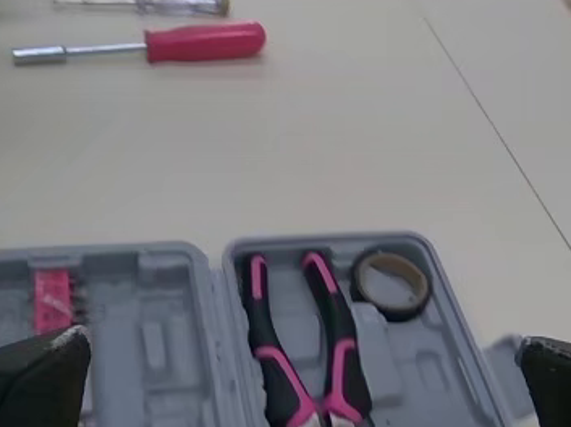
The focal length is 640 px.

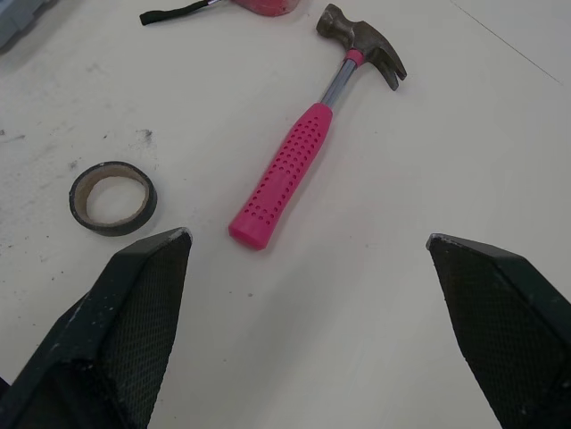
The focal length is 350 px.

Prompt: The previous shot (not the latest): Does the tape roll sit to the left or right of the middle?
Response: right

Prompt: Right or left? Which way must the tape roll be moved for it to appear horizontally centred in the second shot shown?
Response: right

